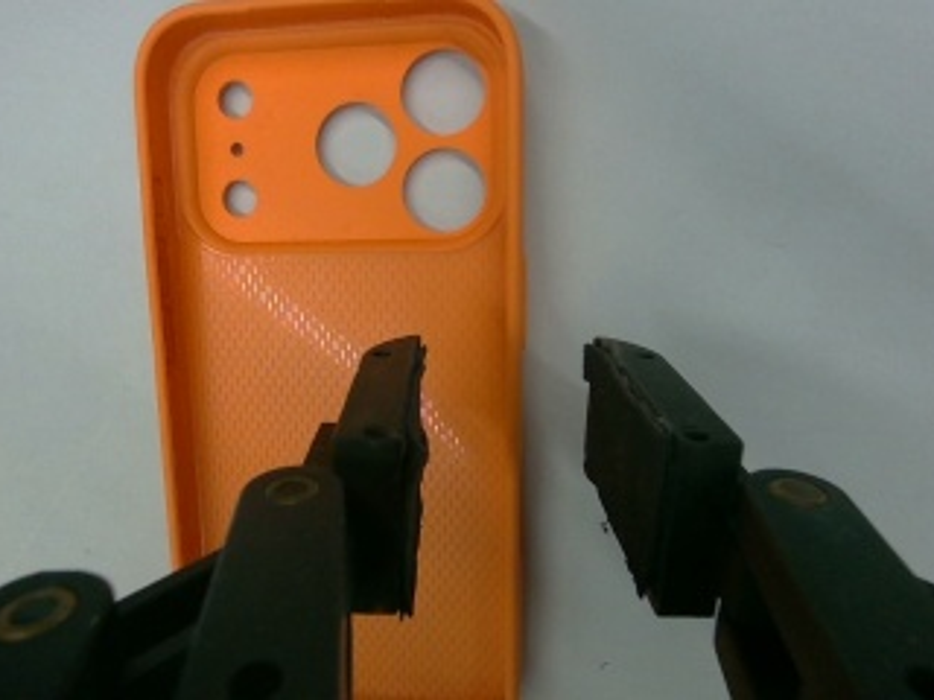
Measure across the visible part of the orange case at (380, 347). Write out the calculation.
Actual size ≈ 7.6 cm
Opposite edges: (156, 351), (521, 346)
Size in the image = √((521 − 156)² + (351 − 346)²) = 365 px
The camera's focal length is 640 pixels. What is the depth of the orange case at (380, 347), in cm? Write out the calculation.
Depth = focal length × actual size ÷ size in the image = 640 × 7.6 ÷ 365 = 13.3 cm
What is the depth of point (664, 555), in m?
0.074
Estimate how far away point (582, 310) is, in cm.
12.9
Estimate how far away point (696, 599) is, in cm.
7.5
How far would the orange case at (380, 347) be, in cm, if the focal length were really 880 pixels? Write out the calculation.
Depth = focal length × actual size ÷ size in the image = 880 × 7.6 ÷ 365 = 18.3 cm
